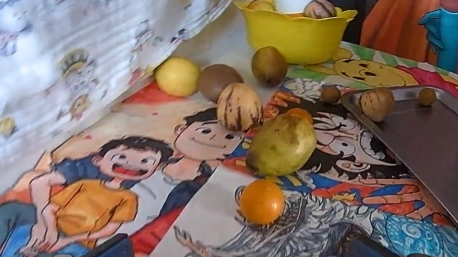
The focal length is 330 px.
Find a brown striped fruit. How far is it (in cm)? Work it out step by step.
Pixel: (238, 102)
Endpoints: (239, 83), (239, 130)
Size in pixels = 130 - 83 = 47 px
Real size ~ 5.1 cm
Distance from the camera = focal length * real size / size in pixels = 330 * 5.1 / 47 = 35.8 cm
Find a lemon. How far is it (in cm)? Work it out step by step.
Pixel: (176, 76)
Endpoints: (173, 95), (179, 57)
Size in pixels = sqrt((179 - 173)**2 + (95 - 57)**2) = 38 px
Real size ~ 5.0 cm
Distance from the camera = focal length * real size / size in pixels = 330 * 5.0 / 38 = 43.4 cm
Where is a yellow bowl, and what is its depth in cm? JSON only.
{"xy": [306, 42], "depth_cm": 50.1}
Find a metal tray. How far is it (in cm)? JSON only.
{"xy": [446, 143], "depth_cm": 35.9}
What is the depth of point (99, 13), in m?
0.250
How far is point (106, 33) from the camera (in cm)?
26.9
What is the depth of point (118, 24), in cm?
28.0
